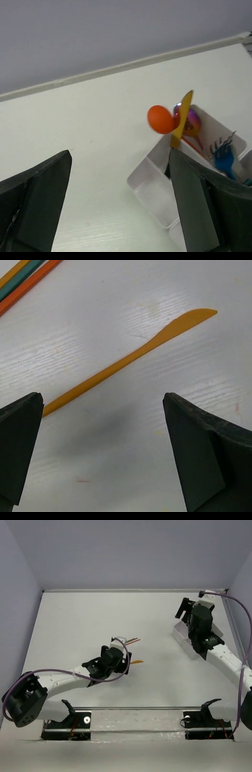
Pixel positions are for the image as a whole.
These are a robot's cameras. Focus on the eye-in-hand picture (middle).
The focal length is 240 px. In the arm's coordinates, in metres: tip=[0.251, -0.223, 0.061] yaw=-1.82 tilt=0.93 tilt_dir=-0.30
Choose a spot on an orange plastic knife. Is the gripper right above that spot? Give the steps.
Orange plastic knife: at (134, 353)
Spot straight below the gripper: (100, 393)
Error right in the image ≈ 0.029 m
Error up in the image ≈ 0.033 m
Image right, in the arm's axes = (cos(yaw), sin(yaw)) = (cos(-1.82), sin(-1.82)) = (-0.247, -0.969)
Image up, in the arm's axes = (-sin(yaw), cos(yaw)) = (0.969, -0.247)
Move = error right * image right + error up * image up = 0.029 * (-0.247, -0.969) + 0.033 * (0.969, -0.247) = (0.025, -0.036) m
Target = tip + move = (0.251, -0.223) + (0.025, -0.036) = (0.276, -0.259) m
Length of the move = sqrt(0.025^2 + (-0.036)^2) = 0.044 m
Lined up (within 0.02 m)? 0.044 >= 0.02, so no
